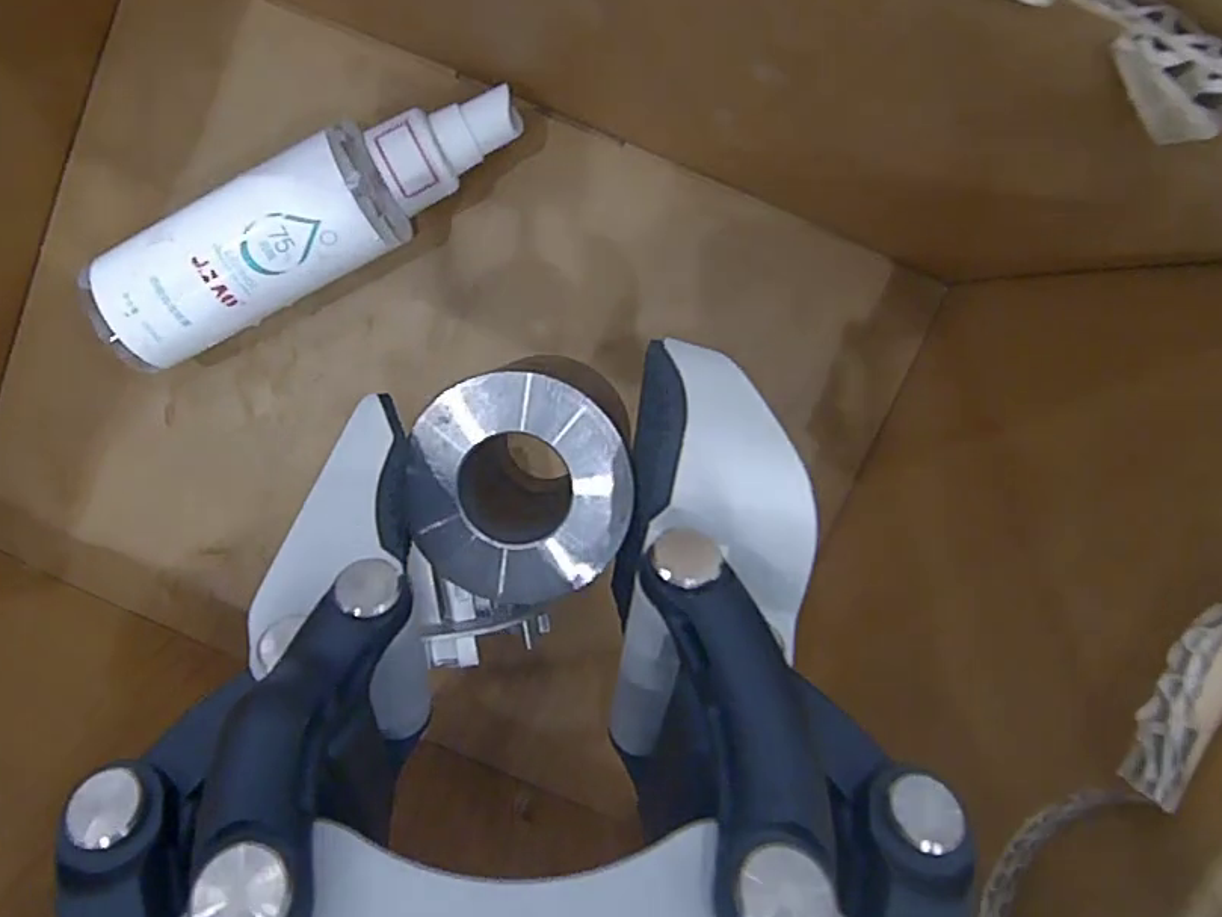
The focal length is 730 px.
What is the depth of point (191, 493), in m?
0.254
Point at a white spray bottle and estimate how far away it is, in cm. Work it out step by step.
Position in the image: (337, 200)
Edges: (98, 330), (512, 105)
Span in pixels = √((512 − 98)² + (330 − 105)²) = 471 px
Real span ≈ 13.7 cm
Distance = focal length × real span / span in pixels = 730 × 13.7 / 471 = 21.2 cm
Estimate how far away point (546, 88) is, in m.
0.212
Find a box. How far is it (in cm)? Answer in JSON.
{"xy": [1089, 310], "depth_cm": 15.6}
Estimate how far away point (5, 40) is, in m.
0.200
